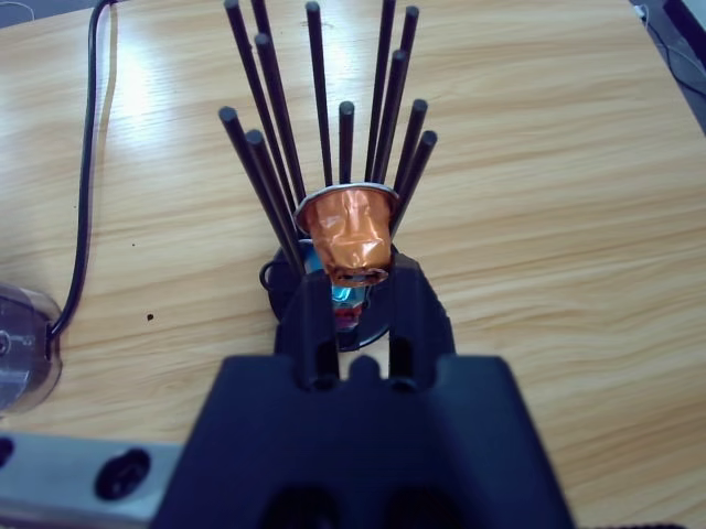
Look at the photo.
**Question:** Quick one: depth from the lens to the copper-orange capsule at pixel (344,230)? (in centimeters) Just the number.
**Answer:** 10.8

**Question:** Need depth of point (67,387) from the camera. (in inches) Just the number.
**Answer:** 9.4

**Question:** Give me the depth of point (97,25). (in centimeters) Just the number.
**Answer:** 33.0

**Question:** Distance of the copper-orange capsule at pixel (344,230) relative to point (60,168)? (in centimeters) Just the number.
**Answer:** 32.9

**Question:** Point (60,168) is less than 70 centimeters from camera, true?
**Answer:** yes

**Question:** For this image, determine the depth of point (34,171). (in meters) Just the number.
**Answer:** 0.284

